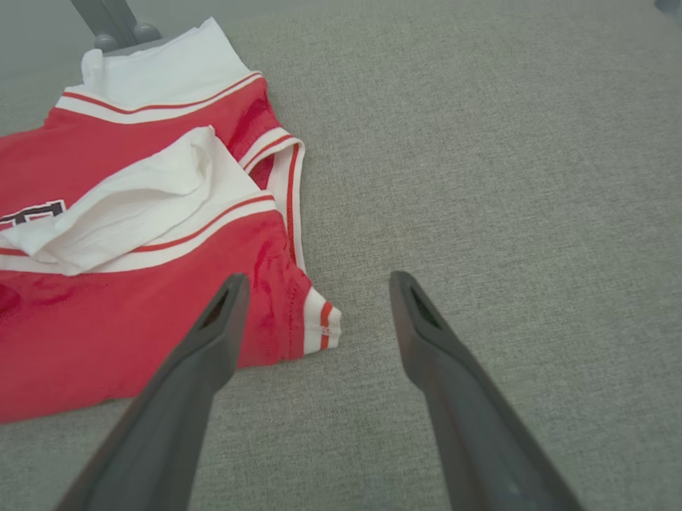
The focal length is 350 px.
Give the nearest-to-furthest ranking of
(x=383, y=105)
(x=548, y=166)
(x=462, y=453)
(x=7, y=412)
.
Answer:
(x=462, y=453), (x=7, y=412), (x=548, y=166), (x=383, y=105)

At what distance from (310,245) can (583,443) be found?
0.154 m

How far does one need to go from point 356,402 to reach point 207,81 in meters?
0.239

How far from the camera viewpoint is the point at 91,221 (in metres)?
0.172

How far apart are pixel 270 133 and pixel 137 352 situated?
0.464ft

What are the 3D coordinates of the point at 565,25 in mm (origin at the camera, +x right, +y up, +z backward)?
(170, 175, -275)

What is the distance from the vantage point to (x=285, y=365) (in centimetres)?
16.9

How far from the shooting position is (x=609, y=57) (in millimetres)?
259

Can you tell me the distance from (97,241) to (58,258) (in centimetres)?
2.1

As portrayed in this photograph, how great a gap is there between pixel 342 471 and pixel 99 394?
0.400 ft

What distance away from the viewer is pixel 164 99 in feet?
0.792

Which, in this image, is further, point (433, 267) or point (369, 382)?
point (433, 267)

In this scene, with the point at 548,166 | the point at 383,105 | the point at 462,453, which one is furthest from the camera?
the point at 383,105

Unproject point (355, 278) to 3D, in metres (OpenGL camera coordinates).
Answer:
(0.007, -0.012, -0.186)

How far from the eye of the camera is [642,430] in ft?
0.531

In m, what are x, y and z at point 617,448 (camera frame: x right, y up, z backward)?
(0.120, -0.084, -0.159)

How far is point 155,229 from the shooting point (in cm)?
18.2

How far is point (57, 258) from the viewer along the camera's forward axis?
16.7 centimetres

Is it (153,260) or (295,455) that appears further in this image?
(153,260)

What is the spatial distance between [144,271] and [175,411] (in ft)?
0.455

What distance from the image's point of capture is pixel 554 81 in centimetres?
24.7

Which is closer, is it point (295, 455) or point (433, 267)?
point (295, 455)

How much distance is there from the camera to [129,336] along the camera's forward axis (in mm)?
166
